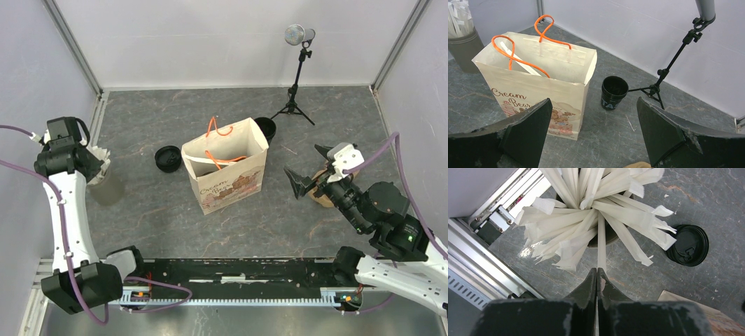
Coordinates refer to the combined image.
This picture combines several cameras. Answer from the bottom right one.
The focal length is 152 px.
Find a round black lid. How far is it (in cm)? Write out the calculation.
Location: (688, 245)
Edge pixels: (684, 265), (689, 224)
Span in the image = sqrt((689 - 684)^2 + (265 - 224)^2) = 41 px
True span: about 9.2 cm
Distance = focal length * true span / span in the image = 152 * 9.2 / 41 = 34.1 cm
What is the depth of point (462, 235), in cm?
32.2
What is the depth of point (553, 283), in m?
0.372
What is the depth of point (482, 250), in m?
0.334
